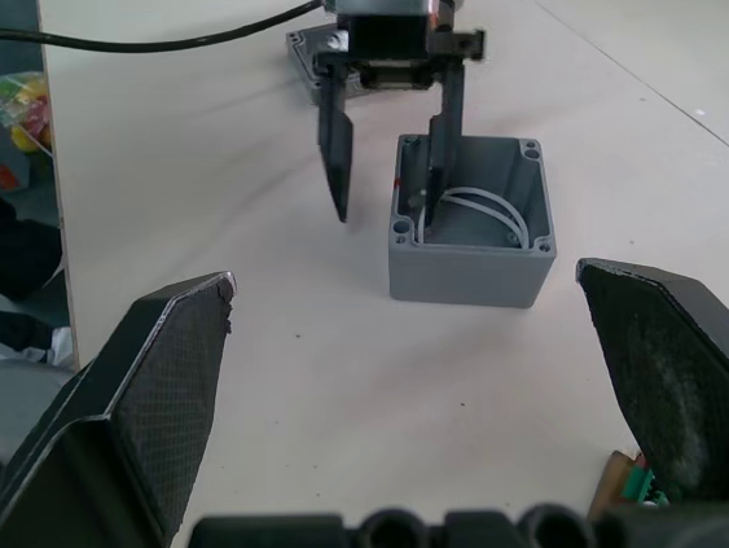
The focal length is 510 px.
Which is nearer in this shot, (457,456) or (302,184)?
(457,456)

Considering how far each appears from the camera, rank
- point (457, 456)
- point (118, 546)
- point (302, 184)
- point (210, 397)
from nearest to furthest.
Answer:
point (118, 546) < point (210, 397) < point (457, 456) < point (302, 184)

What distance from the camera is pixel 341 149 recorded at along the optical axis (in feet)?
0.807

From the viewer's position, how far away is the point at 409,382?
0.227 meters

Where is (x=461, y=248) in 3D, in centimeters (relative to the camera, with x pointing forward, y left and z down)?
(21.4, -4.1, -1.1)

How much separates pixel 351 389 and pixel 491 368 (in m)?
0.064

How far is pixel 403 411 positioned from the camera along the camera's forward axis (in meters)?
0.220

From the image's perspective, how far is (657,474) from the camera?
7.5 cm

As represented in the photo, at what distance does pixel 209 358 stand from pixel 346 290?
170 millimetres

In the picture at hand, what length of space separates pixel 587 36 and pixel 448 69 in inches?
9.49

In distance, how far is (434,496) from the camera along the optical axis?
19.8cm

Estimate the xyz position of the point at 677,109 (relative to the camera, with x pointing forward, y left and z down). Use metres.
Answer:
(0.344, -0.218, -0.114)

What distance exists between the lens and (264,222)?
288mm

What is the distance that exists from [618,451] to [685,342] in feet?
0.516

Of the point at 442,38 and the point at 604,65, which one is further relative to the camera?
the point at 604,65

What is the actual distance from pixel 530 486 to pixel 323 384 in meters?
0.095

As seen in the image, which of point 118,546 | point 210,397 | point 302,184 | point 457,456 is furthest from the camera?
point 302,184

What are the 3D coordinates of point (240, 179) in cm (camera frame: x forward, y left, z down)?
(31.0, 7.6, -5.8)

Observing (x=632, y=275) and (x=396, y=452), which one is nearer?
(x=632, y=275)

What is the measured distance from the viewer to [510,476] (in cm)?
20.2

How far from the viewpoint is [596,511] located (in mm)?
190

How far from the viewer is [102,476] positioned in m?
0.062

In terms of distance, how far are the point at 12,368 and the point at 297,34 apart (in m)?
0.314
